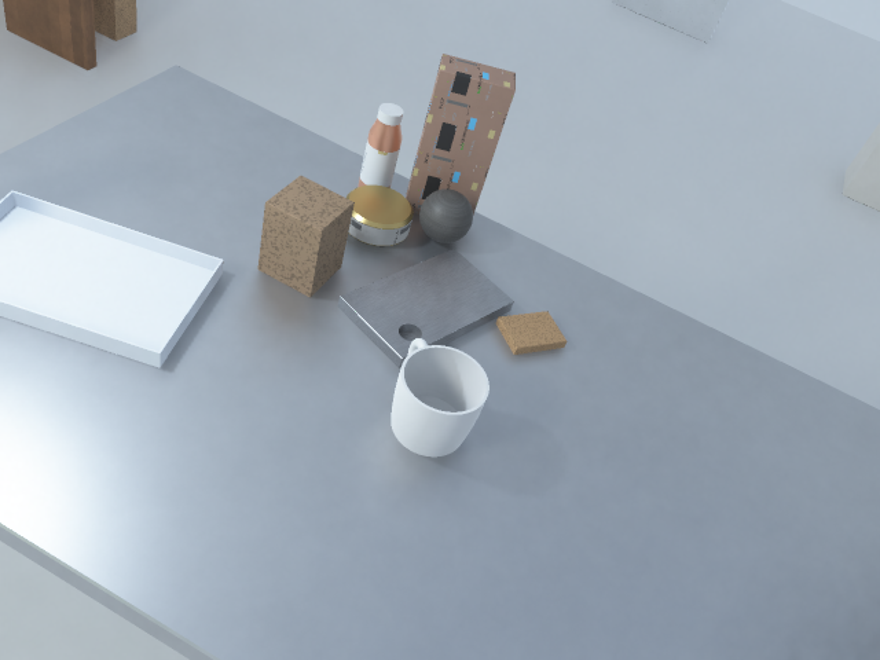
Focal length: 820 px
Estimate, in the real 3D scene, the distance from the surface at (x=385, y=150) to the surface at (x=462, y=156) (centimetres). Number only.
10

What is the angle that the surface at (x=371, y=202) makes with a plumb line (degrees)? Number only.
90

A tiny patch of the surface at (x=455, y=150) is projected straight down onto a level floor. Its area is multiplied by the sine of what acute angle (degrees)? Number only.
0

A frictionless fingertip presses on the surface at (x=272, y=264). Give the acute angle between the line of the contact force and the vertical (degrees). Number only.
90

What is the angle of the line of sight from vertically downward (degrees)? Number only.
47

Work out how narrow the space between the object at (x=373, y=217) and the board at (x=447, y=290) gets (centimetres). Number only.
5

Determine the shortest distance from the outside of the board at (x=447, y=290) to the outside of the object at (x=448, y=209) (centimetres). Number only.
1

